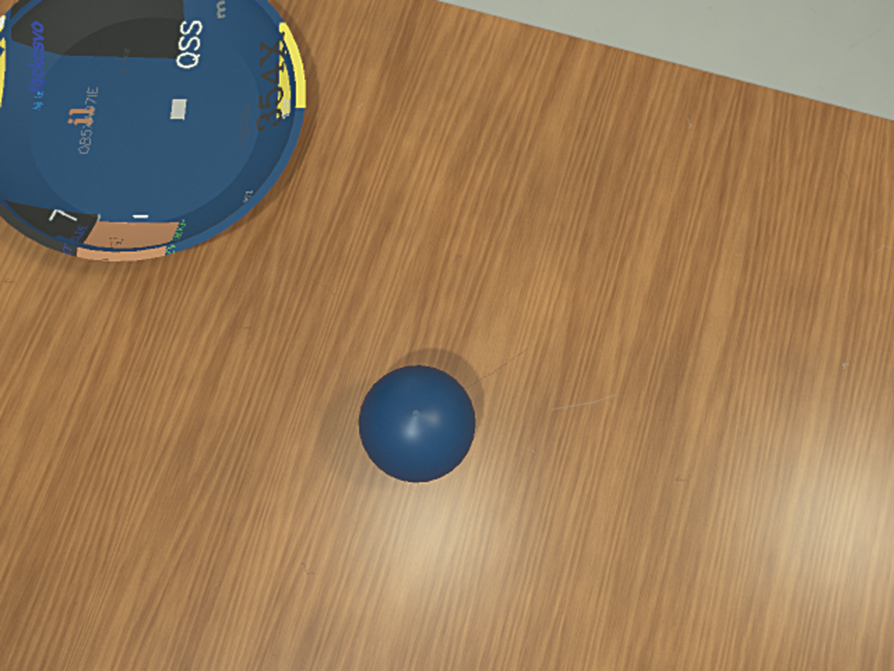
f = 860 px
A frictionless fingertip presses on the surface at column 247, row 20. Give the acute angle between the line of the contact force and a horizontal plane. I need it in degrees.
51 degrees.
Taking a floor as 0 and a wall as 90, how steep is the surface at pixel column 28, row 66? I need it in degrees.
34 degrees.
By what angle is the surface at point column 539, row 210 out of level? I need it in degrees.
0 degrees.
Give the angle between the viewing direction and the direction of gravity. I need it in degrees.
15 degrees.
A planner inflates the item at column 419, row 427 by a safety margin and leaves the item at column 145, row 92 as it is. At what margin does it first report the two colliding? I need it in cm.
9 cm.
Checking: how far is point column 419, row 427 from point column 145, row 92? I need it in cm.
20 cm.
